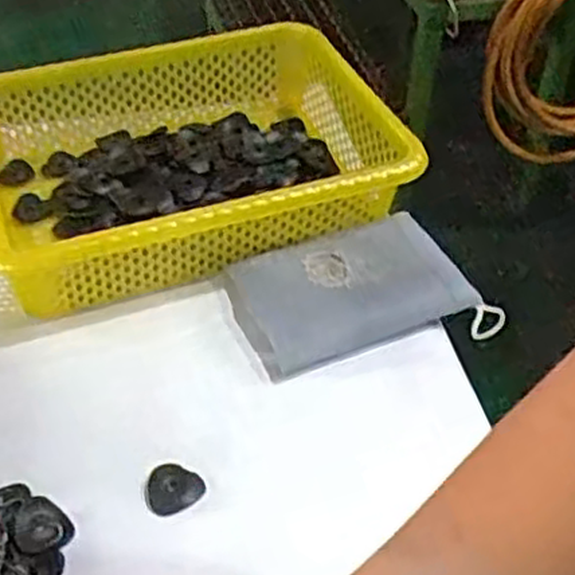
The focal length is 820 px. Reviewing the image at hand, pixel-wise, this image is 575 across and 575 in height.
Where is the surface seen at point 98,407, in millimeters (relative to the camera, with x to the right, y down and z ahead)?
(-133, 84, 572)

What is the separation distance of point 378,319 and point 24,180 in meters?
0.356

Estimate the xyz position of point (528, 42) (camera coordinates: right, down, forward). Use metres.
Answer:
(0.382, -0.390, 1.307)

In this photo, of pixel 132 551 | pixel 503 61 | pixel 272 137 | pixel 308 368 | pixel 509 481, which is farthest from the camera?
pixel 503 61

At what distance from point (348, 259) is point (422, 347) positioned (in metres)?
0.086

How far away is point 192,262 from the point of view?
63.5 centimetres

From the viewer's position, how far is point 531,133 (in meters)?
1.440

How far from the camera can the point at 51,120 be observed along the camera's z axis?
74.6 centimetres

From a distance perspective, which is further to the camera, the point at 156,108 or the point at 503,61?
the point at 503,61

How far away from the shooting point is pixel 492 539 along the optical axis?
0.304 meters

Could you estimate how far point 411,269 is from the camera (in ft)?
2.124

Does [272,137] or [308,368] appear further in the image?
[272,137]

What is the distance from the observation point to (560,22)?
1.306m

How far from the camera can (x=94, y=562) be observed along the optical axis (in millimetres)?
491

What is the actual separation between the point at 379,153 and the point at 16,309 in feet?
1.072

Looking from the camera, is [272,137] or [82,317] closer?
[82,317]

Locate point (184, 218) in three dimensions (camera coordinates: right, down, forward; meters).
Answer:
(-0.074, -0.050, 0.585)

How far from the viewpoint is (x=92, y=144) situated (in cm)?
77.6

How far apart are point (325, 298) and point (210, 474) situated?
0.510 feet

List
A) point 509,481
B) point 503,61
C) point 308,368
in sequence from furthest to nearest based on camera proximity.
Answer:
point 503,61
point 308,368
point 509,481

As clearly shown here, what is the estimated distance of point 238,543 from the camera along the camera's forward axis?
521 millimetres

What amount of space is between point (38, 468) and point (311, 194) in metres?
0.272

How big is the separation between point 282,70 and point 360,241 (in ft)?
0.789
